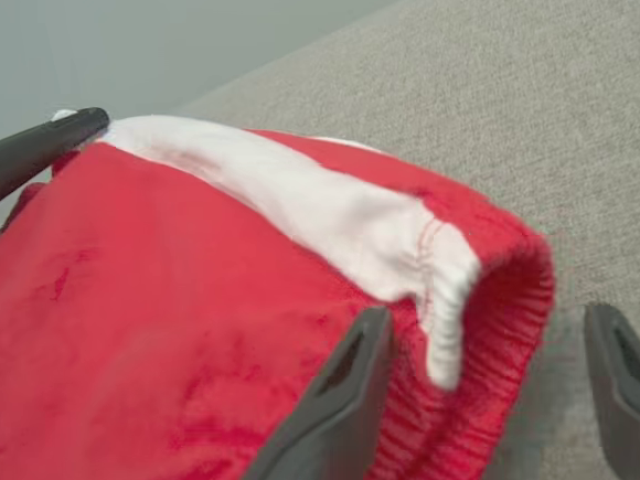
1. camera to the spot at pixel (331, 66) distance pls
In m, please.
From the lens, the spot at pixel (331, 66) is about 0.292 meters away.
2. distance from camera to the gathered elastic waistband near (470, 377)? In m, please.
The gathered elastic waistband near (470, 377) appears at a camera distance of 0.104 meters.
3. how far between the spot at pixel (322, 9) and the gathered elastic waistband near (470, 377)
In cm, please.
The estimated distance from the gathered elastic waistband near (470, 377) to the spot at pixel (322, 9) is 69.9 centimeters.
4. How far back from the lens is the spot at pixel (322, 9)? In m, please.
The spot at pixel (322, 9) sits 0.727 meters from the camera.
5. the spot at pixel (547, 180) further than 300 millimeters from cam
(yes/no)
No
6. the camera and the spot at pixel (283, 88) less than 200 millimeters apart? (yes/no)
No
